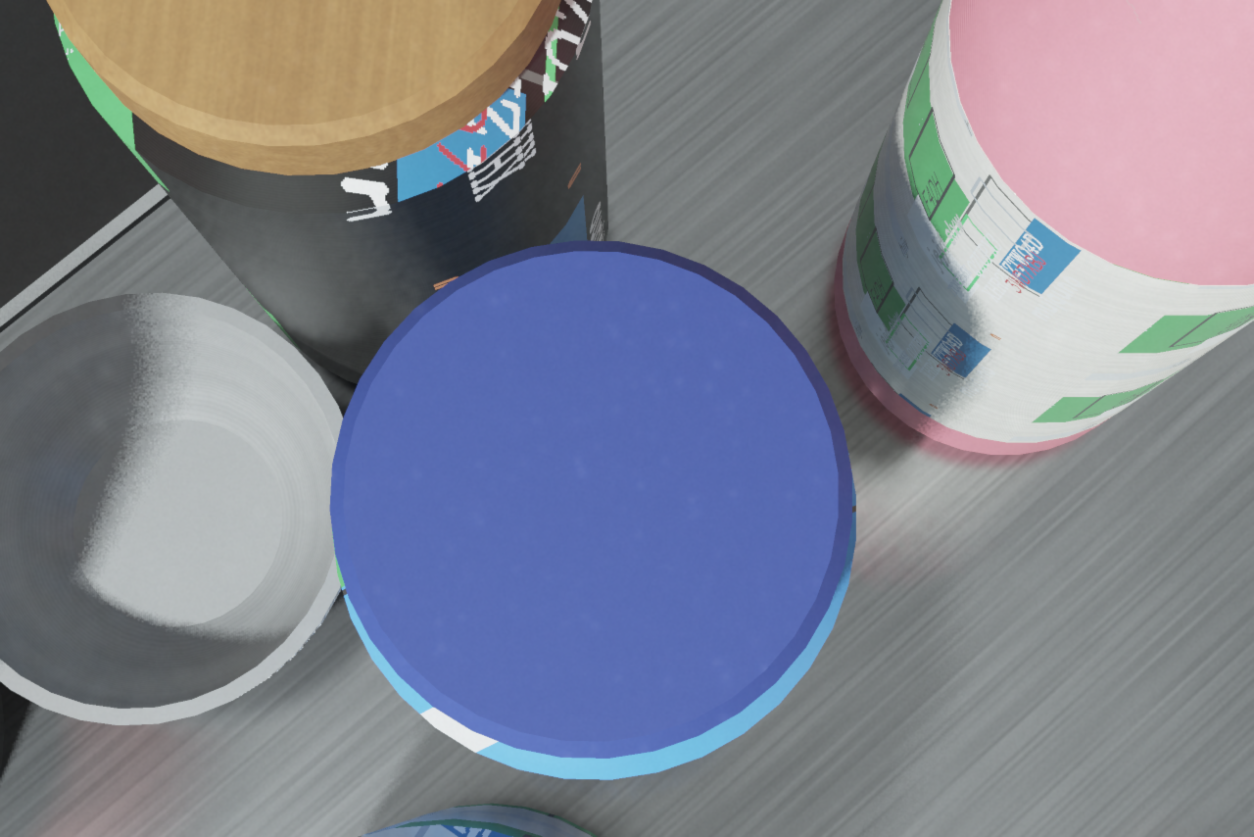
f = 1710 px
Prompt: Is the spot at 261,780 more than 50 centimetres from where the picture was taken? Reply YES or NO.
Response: NO.

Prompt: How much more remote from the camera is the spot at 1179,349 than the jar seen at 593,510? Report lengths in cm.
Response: 5.2 centimetres.

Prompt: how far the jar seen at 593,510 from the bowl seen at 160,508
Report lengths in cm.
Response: 16.5 centimetres.

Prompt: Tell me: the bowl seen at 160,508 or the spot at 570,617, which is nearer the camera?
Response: The spot at 570,617.

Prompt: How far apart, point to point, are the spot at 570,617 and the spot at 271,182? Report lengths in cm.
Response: 7.2 centimetres.

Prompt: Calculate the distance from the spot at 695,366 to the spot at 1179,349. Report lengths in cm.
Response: 9.0 centimetres.

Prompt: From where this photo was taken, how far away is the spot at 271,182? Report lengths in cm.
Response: 22.7 centimetres.

